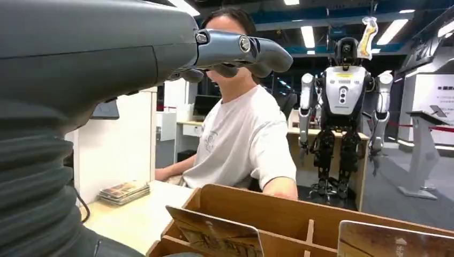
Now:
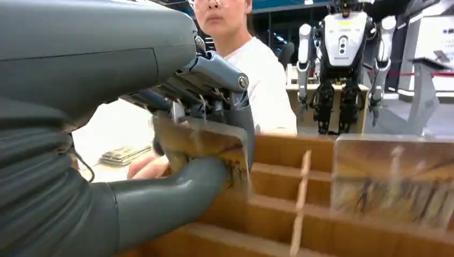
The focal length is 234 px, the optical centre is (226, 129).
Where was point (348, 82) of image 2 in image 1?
[349, 130]
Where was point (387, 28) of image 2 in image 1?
[384, 82]
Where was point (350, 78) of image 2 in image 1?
[351, 127]
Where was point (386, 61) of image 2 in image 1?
[385, 113]
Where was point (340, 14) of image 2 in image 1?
[340, 66]
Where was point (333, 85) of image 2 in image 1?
[334, 132]
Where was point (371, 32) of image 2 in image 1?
[370, 84]
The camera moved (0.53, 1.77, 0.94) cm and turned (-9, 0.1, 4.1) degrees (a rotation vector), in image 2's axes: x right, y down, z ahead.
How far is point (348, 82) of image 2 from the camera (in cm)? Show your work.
In image 1: (349, 130)
Lens distortion: small
Corrected for the turn = (349, 130) rotated by (9, -0.1, -4.1) degrees = (349, 84)
Parallax in y = 84 - 82 = 2 px, too small to triangulate
Estimated depth: about 183.0 cm
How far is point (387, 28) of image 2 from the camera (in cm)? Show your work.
In image 1: (384, 82)
Lens distortion: small
Corrected for the turn = (384, 82) rotated by (9, -0.1, -4.1) degrees = (386, 30)
Parallax in y = 30 - 28 = 2 px, too small to triangulate
Estimated depth: about 159.5 cm
